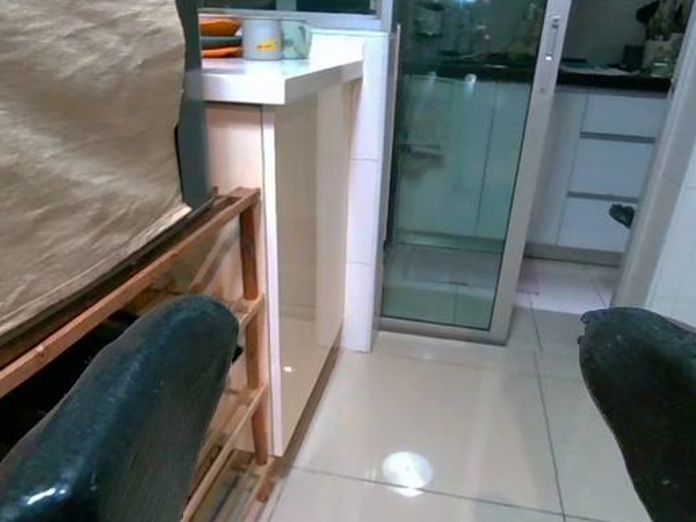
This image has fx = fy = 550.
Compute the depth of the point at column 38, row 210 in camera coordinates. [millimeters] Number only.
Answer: 419
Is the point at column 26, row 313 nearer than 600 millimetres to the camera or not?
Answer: yes
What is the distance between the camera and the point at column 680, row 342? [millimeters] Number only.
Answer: 77
